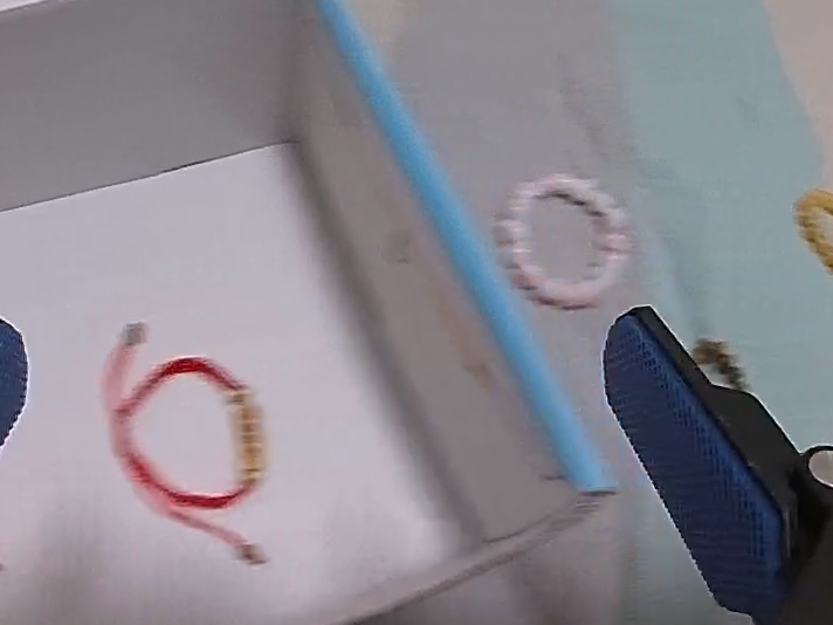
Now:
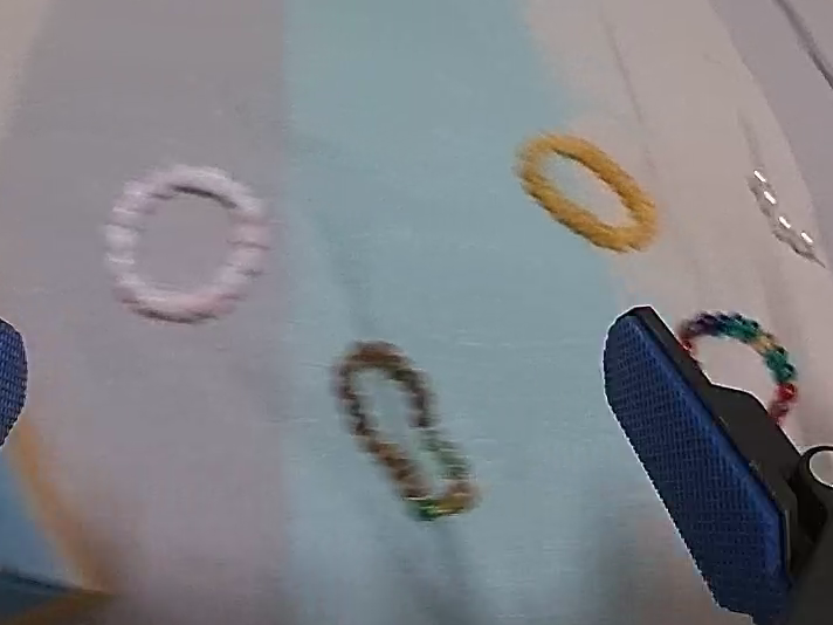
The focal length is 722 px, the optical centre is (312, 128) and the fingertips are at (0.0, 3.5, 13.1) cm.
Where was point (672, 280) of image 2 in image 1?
out of view
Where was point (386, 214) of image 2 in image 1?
[712, 239]
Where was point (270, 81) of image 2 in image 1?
[614, 110]
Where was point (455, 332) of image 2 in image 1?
[763, 343]
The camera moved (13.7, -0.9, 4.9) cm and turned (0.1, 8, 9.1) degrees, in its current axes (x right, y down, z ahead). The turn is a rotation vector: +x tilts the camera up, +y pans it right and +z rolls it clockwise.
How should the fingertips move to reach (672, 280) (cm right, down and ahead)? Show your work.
Same point in image 1: out of view, so can't triangulate
Depth by eye: about 29.7 cm
Right of the camera: about 16.5 cm
Down from the camera: about 7.0 cm
From the fingertips = (right, down, depth) - fingertips = (16.5, 7.0, 29.7) - (0.0, 3.5, 13.1) = (16.5, 3.5, 16.6) cm
Between the fingers? no
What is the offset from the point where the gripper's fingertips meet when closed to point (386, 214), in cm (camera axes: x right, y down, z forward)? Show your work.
Same point in image 1: (712, 239)
Lens distortion: too large to triangulate
Depth by eye: about 31.6 cm
Right of the camera = (x - centre x) * depth / focal length = (386 - 312) * 31.6 / 722 = 3.2 cm
Down from the camera = (y - centre y) * depth / focal length = (214 - 128) * 31.6 / 722 = 3.8 cm
From the fingertips = (right, down, depth) - fingertips = (3.2, 3.8, 31.6) - (0.0, 3.5, 13.1) = (3.2, 0.3, 18.5) cm
Between the fingers? no
